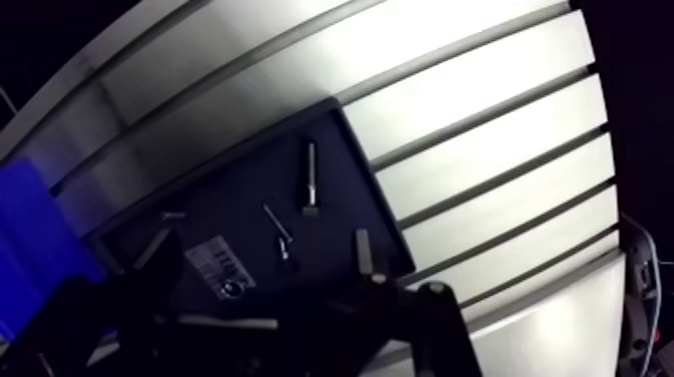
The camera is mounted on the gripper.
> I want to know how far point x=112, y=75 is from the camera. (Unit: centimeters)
The camera is 22.3cm from point x=112, y=75.
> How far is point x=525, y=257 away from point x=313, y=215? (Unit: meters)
It comes to 0.182m.
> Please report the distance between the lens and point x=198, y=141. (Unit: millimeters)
I'd say 245mm.
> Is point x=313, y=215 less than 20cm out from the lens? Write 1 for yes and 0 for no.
0
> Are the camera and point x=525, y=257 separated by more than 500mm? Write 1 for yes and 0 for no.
0
